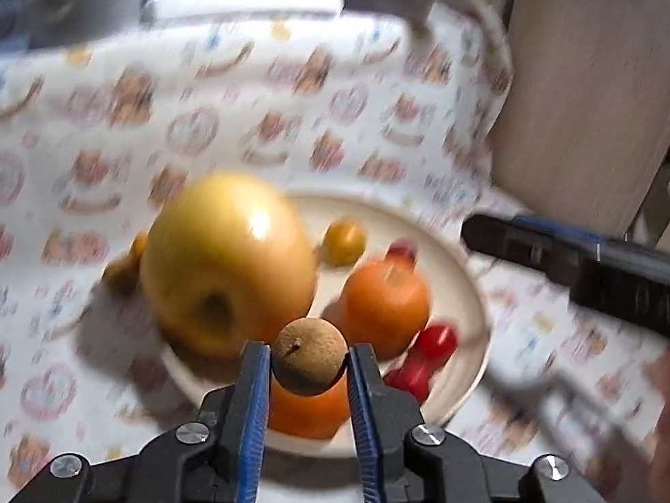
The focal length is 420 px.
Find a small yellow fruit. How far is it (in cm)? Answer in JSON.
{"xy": [344, 242], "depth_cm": 27.4}
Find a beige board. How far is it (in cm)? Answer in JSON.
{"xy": [613, 17], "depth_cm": 25.2}
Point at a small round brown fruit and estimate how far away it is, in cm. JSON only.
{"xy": [310, 358], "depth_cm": 11.6}
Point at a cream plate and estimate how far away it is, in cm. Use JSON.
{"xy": [466, 296], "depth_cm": 25.3}
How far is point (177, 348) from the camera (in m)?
0.200
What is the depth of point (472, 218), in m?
0.166
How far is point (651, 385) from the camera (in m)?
0.230
